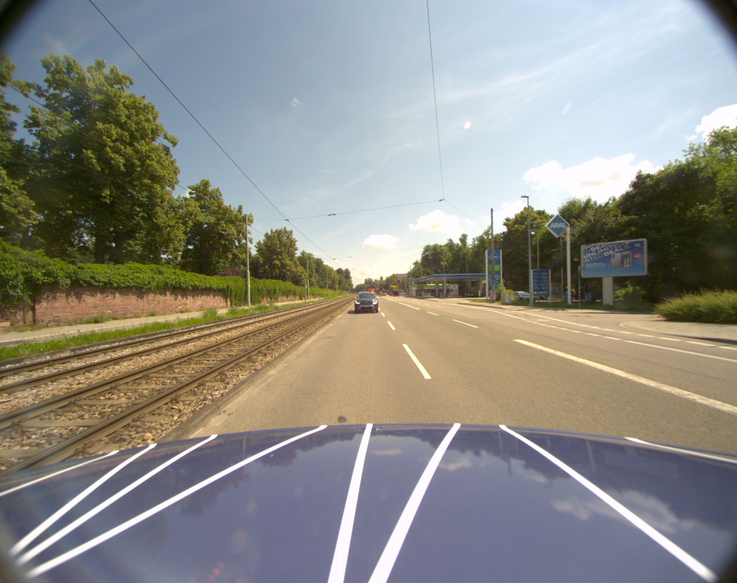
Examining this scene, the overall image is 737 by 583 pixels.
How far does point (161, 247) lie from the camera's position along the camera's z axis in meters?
21.4

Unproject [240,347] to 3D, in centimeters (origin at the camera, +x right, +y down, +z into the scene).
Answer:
(-436, 179, 870)

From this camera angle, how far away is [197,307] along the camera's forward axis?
21266mm

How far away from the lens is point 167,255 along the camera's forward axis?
2414cm

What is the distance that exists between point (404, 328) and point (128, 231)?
1986 cm

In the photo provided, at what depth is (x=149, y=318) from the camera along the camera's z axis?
16382 mm

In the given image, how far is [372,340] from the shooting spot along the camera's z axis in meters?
8.87

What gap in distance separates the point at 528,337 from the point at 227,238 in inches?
1174

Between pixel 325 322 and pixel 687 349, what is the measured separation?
13.4 m

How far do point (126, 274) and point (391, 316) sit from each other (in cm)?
1590

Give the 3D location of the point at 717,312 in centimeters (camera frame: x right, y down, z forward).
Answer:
(1437, 77, 1071)

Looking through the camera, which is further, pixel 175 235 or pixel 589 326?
pixel 175 235

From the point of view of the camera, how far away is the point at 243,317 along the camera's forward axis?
1760 centimetres

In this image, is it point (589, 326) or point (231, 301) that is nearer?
point (589, 326)

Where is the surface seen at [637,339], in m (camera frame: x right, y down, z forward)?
(9.03, 1.52, 8.73)

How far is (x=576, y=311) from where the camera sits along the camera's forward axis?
20216 mm

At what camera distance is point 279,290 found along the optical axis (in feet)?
130

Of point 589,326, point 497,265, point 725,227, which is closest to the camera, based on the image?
point 589,326

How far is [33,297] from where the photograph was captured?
1074 centimetres

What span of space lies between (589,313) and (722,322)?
8146mm

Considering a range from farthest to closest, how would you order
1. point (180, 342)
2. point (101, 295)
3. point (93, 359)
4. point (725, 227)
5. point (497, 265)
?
point (497, 265) > point (725, 227) > point (101, 295) > point (180, 342) > point (93, 359)

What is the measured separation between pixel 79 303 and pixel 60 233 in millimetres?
10653

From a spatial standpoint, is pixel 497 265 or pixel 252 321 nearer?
pixel 252 321
